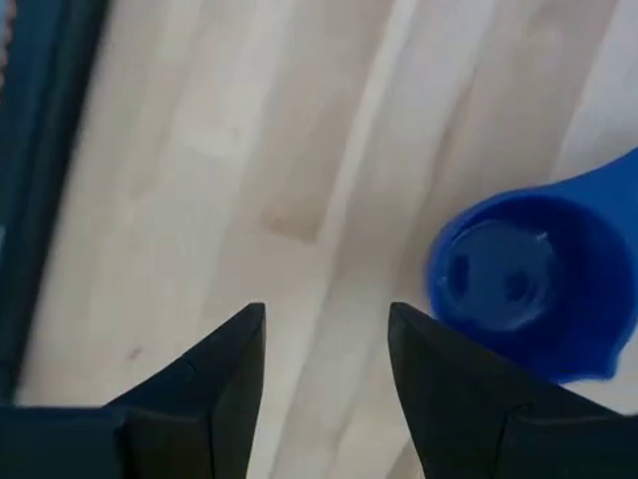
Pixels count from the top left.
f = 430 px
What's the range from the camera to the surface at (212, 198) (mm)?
The surface at (212, 198) sits about 242mm away.
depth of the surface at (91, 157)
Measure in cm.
25.0cm, roughly.
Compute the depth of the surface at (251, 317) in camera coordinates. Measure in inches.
It's about 3.7in away.
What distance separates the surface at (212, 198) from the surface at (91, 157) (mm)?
Approximately 82mm.
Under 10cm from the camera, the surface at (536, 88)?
No
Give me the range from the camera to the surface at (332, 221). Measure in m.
That's 0.234m.
